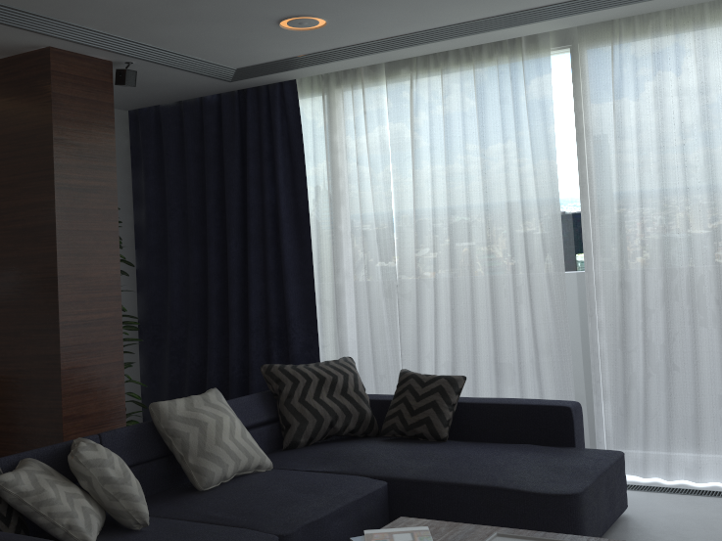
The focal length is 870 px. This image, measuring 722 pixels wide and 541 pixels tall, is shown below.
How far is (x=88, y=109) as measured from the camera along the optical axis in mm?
4923

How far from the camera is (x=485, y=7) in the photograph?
4.38m

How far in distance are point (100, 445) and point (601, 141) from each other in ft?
10.2

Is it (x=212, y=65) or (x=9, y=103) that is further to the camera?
(x=212, y=65)

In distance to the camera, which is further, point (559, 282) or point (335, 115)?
point (335, 115)

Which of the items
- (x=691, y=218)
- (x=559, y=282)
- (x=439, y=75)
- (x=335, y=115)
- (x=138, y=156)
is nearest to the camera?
(x=691, y=218)

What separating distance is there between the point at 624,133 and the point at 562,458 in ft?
6.03

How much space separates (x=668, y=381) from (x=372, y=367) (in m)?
1.87

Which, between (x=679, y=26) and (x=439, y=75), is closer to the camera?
(x=679, y=26)

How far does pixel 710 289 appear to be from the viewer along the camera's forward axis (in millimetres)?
4605

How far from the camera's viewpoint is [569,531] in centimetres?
354

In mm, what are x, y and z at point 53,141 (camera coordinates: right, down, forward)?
(-1675, -705, 4700)

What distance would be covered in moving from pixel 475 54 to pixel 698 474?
8.89 ft

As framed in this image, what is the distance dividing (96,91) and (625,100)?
3012mm

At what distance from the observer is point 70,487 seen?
3167mm

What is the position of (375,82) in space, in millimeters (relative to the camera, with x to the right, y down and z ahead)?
(96, -1233, 5611)

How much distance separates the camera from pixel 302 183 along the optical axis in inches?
230

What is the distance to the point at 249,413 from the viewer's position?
4560mm

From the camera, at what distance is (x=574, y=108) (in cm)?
504

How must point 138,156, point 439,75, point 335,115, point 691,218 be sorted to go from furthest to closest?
1. point 138,156
2. point 335,115
3. point 439,75
4. point 691,218

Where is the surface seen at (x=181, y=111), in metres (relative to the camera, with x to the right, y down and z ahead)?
(-1.33, -1.19, 6.40)

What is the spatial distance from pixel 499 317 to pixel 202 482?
85.9 inches

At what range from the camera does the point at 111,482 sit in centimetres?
325
